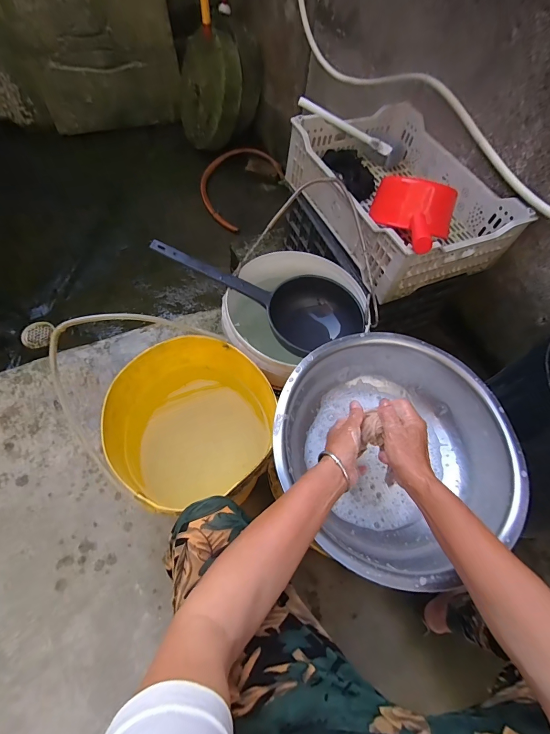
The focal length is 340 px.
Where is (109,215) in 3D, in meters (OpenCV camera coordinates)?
(-0.794, -0.723, 1.620)

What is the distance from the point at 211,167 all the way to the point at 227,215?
272 millimetres

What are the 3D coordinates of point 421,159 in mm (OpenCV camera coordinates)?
(436, -615, 1006)

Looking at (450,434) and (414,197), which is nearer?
(450,434)

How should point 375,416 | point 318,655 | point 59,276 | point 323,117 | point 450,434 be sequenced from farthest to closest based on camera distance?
1. point 59,276
2. point 323,117
3. point 450,434
4. point 375,416
5. point 318,655

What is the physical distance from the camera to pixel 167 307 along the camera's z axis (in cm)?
134.9

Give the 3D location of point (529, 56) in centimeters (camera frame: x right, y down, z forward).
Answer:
(53.9, -65.7, 71.6)

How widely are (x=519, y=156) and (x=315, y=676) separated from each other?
1072 mm

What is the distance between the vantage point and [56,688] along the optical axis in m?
0.653

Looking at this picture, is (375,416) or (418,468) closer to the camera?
(418,468)

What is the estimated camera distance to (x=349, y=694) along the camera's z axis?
0.368 m

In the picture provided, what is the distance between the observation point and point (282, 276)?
79.1 centimetres

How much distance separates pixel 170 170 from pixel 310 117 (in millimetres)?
1098

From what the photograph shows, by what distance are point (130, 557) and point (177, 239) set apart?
1308 millimetres

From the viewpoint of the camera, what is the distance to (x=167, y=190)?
169.4 centimetres

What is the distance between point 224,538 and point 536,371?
1.950 ft

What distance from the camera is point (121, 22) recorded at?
1547 mm

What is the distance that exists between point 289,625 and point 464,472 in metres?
0.353

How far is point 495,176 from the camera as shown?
85.0 cm

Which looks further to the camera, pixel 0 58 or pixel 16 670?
pixel 0 58

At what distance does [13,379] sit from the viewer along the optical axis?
37.17 inches

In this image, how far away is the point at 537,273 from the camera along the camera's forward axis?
0.852 m

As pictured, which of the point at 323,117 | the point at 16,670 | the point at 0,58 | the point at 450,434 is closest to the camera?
the point at 450,434
